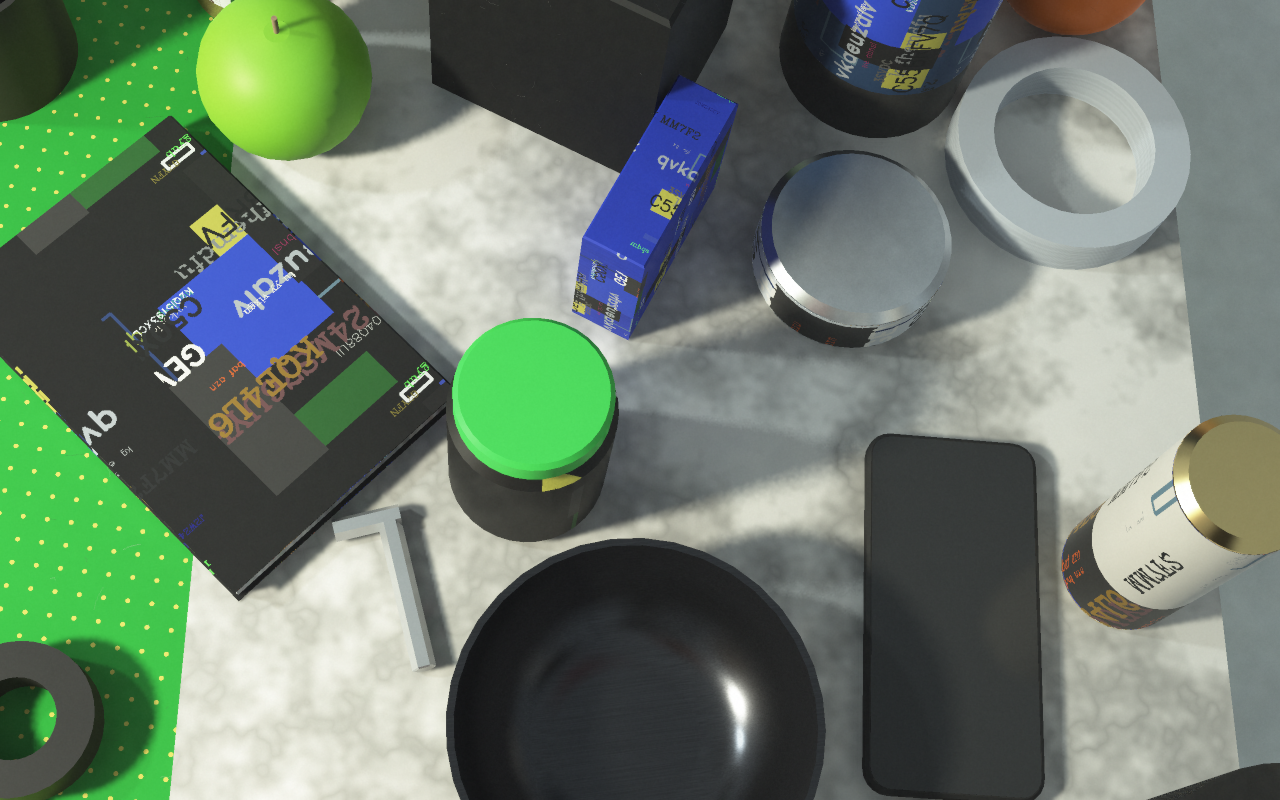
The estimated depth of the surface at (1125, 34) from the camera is 33.0 inches.
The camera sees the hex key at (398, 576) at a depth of 27.7 inches.
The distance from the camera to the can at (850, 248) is 29.3 inches.
